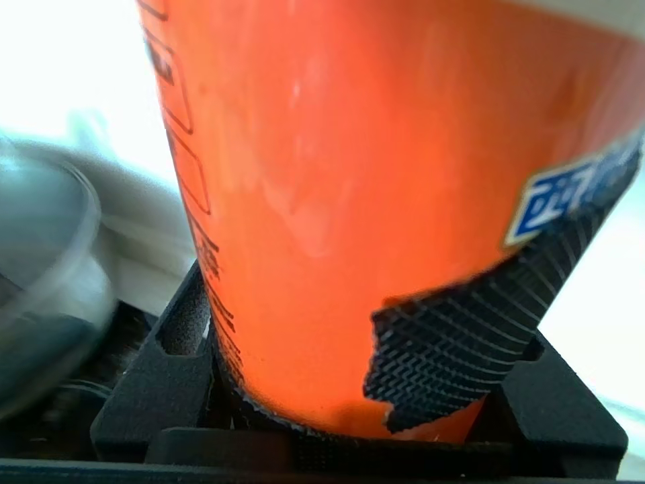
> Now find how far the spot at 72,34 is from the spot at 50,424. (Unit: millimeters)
316
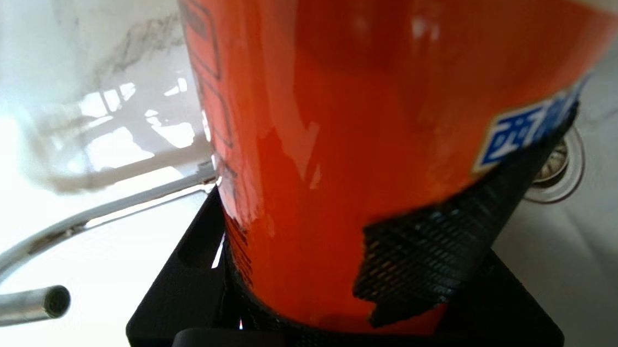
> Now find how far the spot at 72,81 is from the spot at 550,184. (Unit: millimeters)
522
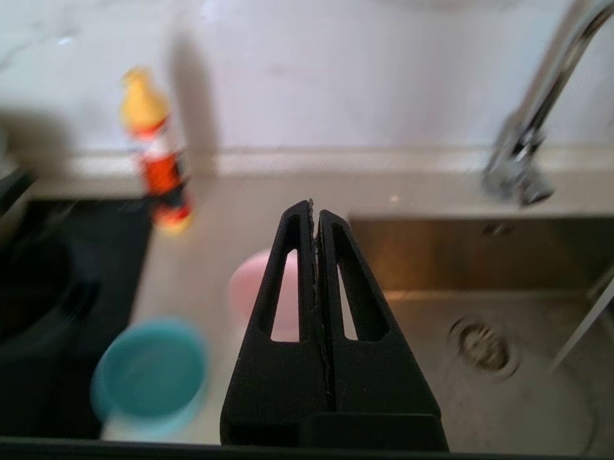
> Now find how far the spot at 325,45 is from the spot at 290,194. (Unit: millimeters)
224
